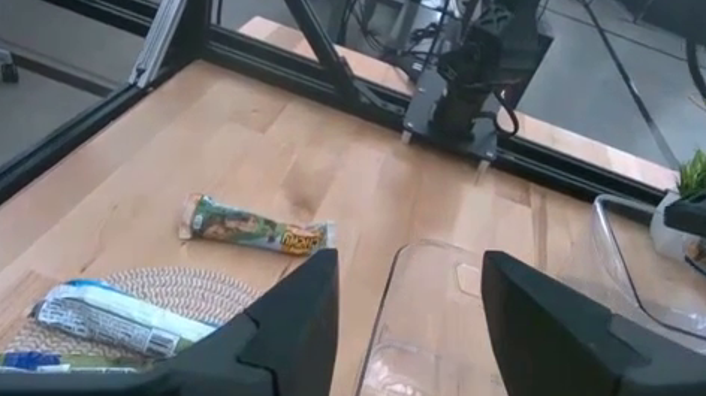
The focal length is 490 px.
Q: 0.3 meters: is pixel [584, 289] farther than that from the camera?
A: Yep.
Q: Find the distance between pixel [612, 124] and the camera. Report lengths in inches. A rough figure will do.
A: About 117 inches.
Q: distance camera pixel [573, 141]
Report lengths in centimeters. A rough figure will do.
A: About 75 centimeters.
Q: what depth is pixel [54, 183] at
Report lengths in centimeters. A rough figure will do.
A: About 43 centimeters.
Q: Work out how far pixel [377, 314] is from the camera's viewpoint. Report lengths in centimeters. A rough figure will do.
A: About 41 centimeters.
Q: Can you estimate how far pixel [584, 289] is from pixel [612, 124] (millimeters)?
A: About 2883 millimeters.
